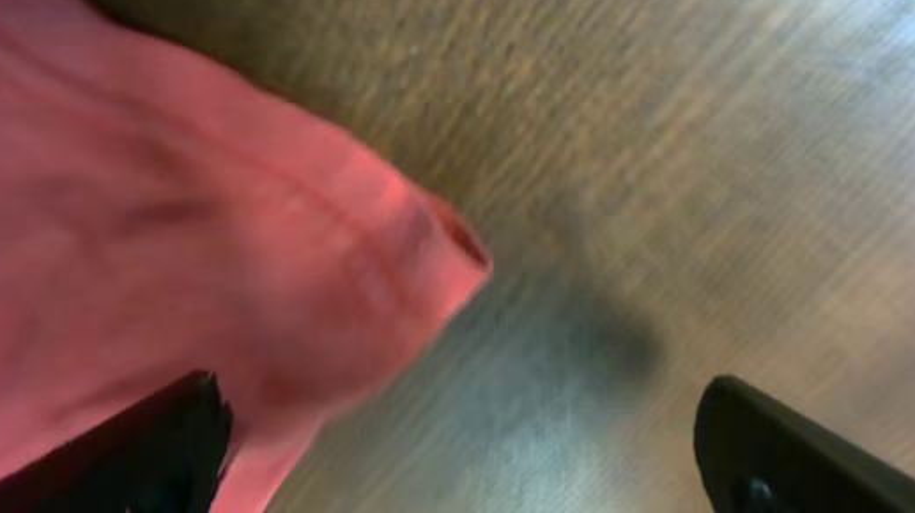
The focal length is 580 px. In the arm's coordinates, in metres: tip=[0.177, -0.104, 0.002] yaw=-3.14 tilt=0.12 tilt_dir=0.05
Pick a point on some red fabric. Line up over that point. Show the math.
Red fabric: pixel (156, 230)
Going straight down, the gripper lands at: (470, 337)
Error right in the picture: about -0.059 m
Error up in the picture: about 0.020 m
Picture right, in the arm's axes = (cos(yaw), sin(yaw)) = (cos(-3.14), sin(-3.14)) = (-1.000, -0.002)
Picture up, in the arm's axes = (-sin(yaw), cos(yaw)) = (0.002, -1.000)
Move = error right * picture right + error up * picture up = -0.059 * (-1.000, -0.002) + 0.020 * (0.002, -1.000) = (0.059, -0.020) m
New position = tip + move = (0.177, -0.104) + (0.059, -0.020) = (0.236, -0.124) m
Distance to move = sqrt(0.059^2 + (-0.020)^2) = 0.062 m
Lined up to begin with (within 0.02 m)? 0.062 >= 0.02, so no
